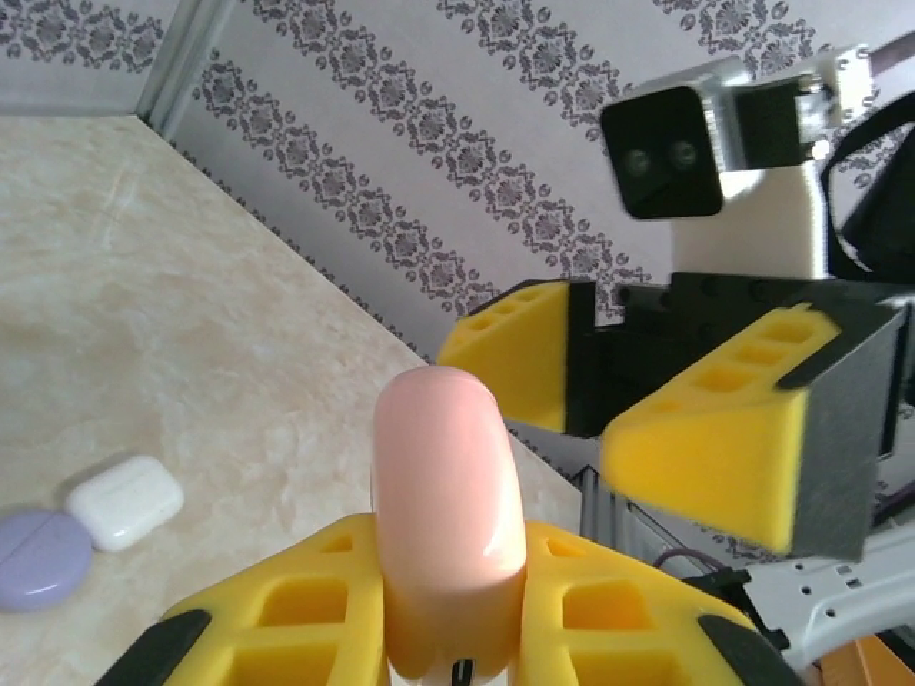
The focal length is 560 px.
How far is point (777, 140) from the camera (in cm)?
15.6
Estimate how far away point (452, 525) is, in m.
0.070
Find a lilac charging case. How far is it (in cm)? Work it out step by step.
Location: (46, 546)
Edge pixels: (46, 510), (46, 608)
Apparent size = 608 - 510 = 98 px
Actual size: about 4.7 cm
Distance from the camera = focal length * actual size / apparent size = 560 * 4.7 / 98 = 26.9 cm
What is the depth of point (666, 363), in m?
0.198
